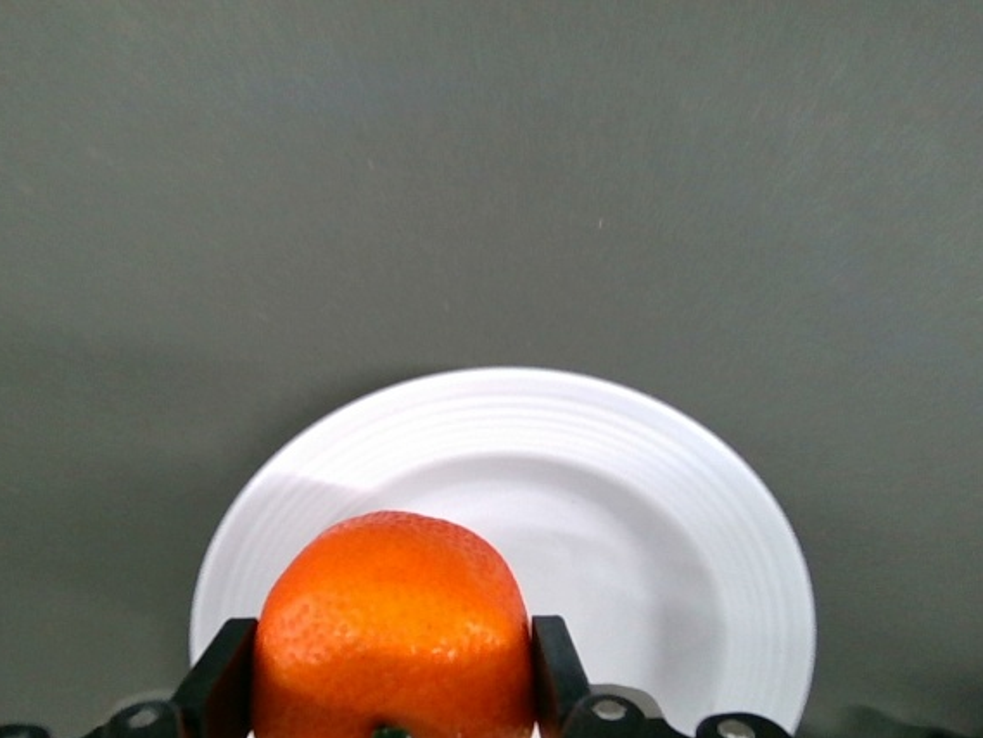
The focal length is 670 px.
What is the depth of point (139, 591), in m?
0.269
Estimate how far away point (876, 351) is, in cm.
23.9
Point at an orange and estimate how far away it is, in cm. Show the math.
Position in the image: (393, 692)
Edge pixels: (254, 670), (529, 670)
Size in pixels = 529 - 254 = 275 px
Real size ≈ 5.8 cm
Depth = focal length · real size / size in pixels = 670 · 5.8 / 275 = 14.1 cm
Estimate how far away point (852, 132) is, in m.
0.220
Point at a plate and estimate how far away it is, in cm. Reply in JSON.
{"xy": [634, 528], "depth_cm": 23.8}
